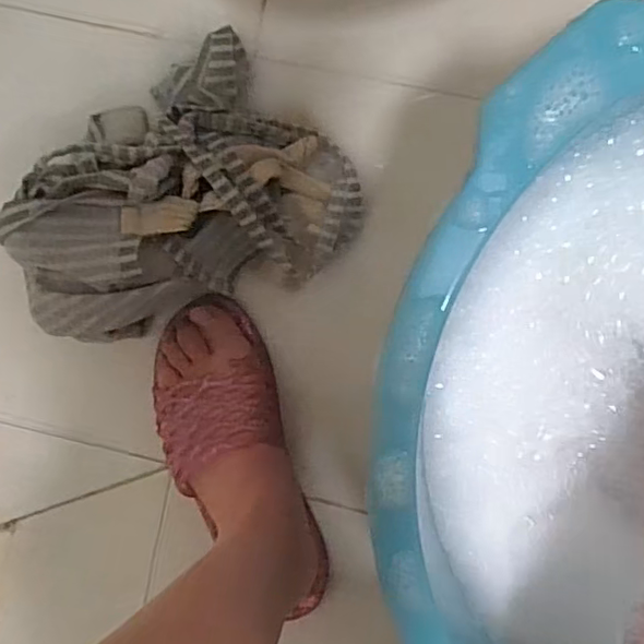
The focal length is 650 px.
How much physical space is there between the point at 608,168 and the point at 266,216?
19.9 cm

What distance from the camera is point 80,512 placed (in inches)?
19.54

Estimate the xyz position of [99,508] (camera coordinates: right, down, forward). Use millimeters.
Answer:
(-168, 140, 493)

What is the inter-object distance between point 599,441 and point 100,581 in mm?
366

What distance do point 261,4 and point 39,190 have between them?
0.194m

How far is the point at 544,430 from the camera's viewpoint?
1.166 feet

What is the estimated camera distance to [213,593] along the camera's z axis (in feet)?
1.044

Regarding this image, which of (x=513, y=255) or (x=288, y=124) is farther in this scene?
(x=288, y=124)

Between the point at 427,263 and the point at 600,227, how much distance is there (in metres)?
0.108

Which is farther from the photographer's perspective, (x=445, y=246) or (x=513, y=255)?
(x=513, y=255)

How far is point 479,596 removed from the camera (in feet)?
1.154

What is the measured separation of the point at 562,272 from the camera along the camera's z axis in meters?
0.322

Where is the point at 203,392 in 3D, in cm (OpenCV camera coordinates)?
(-7.9, 4.7, 43.4)

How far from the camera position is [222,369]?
1.413 feet

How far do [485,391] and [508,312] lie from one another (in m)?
0.044

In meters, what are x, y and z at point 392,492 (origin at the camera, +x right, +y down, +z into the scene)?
(0.028, 0.069, 0.265)

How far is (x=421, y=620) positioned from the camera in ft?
0.891

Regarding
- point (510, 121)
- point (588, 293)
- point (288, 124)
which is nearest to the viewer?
point (510, 121)

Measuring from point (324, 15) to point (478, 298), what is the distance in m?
0.230

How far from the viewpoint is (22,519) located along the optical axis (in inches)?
19.63

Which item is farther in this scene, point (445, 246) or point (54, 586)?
point (54, 586)

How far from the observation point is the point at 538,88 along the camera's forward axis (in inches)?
9.50

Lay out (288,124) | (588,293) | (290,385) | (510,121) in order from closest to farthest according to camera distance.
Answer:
1. (510,121)
2. (588,293)
3. (288,124)
4. (290,385)
